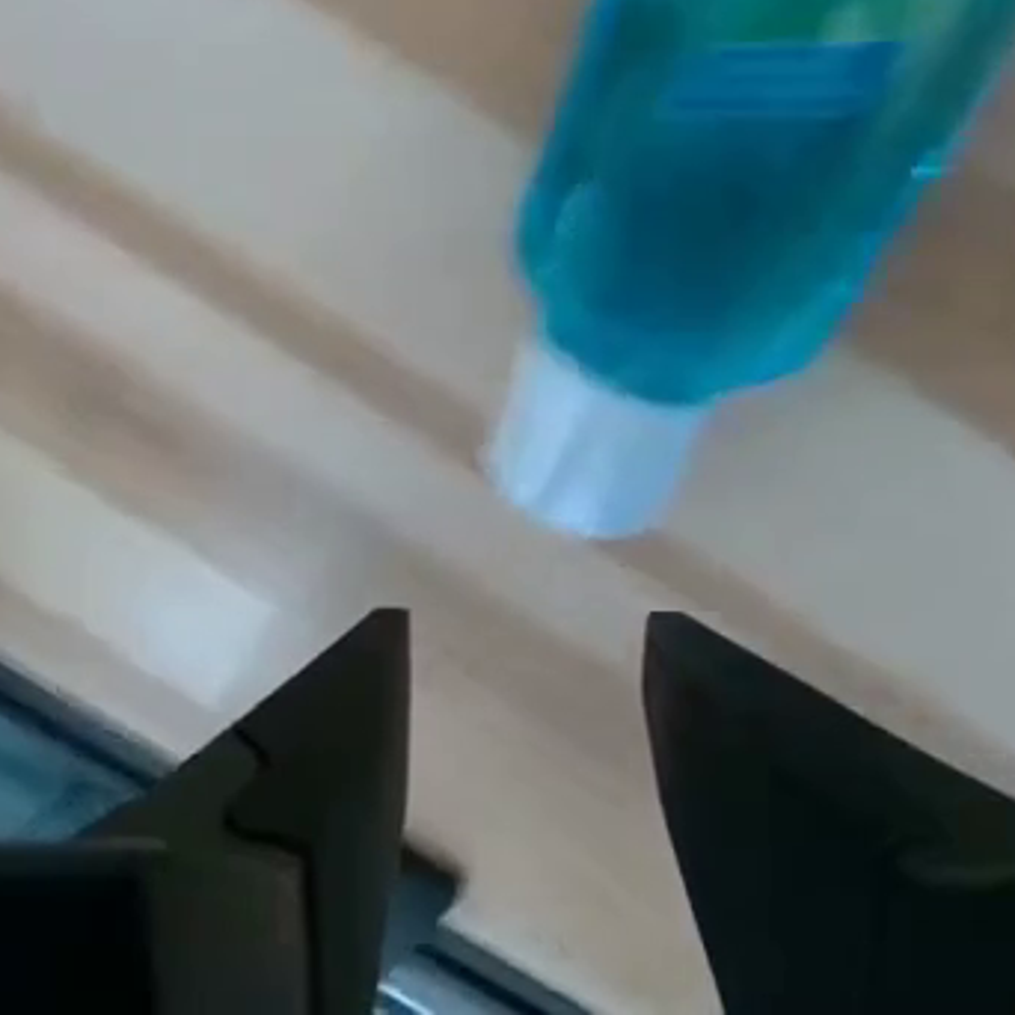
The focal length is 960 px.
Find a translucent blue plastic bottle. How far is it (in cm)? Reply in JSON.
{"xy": [782, 75], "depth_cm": 8.3}
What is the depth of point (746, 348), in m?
0.097
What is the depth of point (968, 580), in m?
0.125
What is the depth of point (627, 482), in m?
0.108
